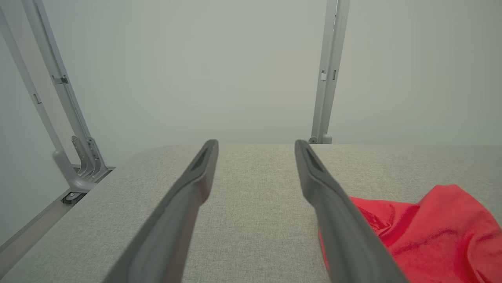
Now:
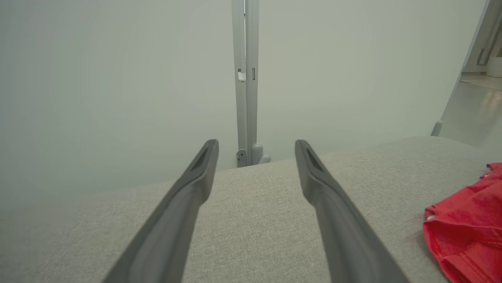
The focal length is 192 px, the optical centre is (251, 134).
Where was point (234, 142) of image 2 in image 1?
[308, 130]
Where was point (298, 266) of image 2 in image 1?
[360, 190]
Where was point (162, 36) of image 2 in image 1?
[270, 45]
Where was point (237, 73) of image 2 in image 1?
[320, 73]
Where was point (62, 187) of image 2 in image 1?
[185, 144]
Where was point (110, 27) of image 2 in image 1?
[237, 38]
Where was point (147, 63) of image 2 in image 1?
[256, 64]
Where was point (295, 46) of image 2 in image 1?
[375, 53]
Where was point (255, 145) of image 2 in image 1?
[325, 135]
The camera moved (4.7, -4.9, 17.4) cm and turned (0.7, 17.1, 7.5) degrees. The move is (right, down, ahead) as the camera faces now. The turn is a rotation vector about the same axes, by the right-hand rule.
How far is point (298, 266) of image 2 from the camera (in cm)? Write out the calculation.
Match in image 1: (360, 190)
Lens distortion: small
Without the rotation = (360, 190) rotated by (-0.7, -17.1, -7.5) degrees = (299, 176)
Parallax in y = 176 - 266 = -90 px
Pixels from centre = 176 - 134 = 42 px
Depth = (focal length * move down - pixels from centre * move ahead) / parallax = (192 * (-4.9) - 42 * 17.4) / (-90) = (-940.8 - 730.8) / (-90) = -1671.6 / (-90) = 18.6 cm
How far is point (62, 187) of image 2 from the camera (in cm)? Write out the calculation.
Match in image 1: (185, 144)
Lens distortion: too large to triangulate
Depth by eye ≈ 53.2 cm
